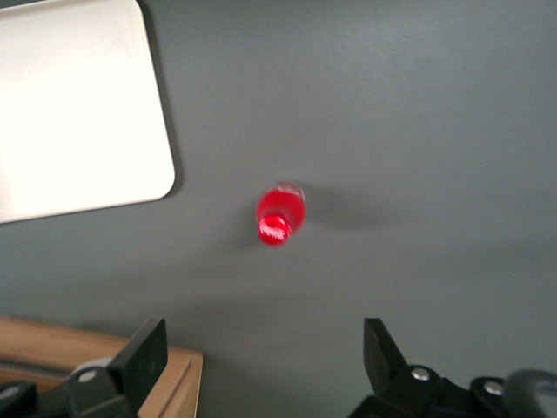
fingers to the bottle forward along the tool axis: 14.8 centimetres
Wrist-cam up/down from the gripper axis toward the bottle: Up
